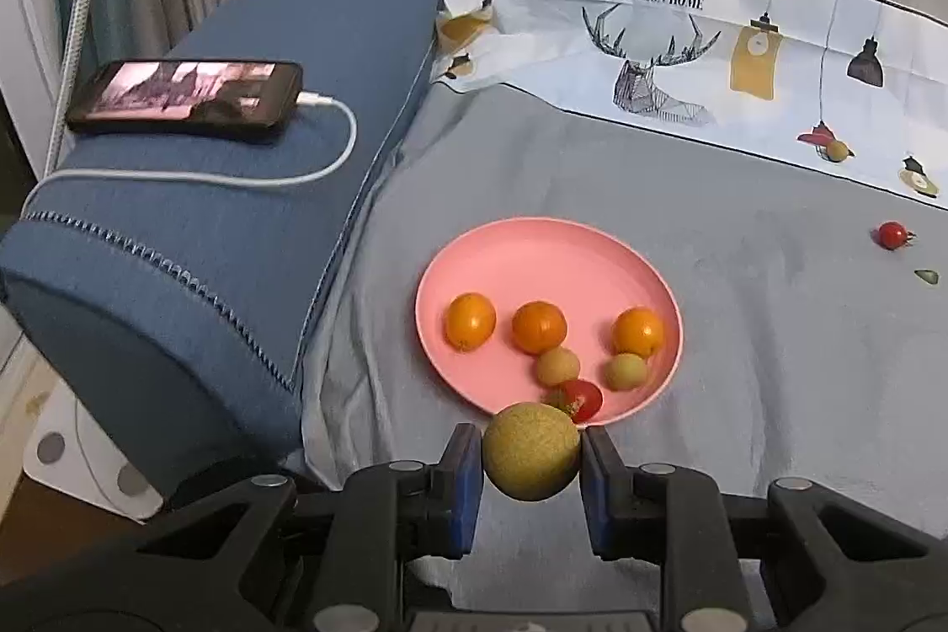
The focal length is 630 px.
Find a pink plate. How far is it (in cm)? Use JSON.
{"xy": [543, 252], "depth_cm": 52.2}
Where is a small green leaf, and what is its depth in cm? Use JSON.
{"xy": [928, 277], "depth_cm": 57.7}
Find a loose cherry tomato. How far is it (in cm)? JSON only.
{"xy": [892, 235], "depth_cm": 59.3}
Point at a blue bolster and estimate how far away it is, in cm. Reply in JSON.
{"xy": [231, 222], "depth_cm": 32.9}
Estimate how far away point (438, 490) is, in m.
0.104
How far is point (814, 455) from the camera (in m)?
0.423
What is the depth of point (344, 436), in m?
0.381
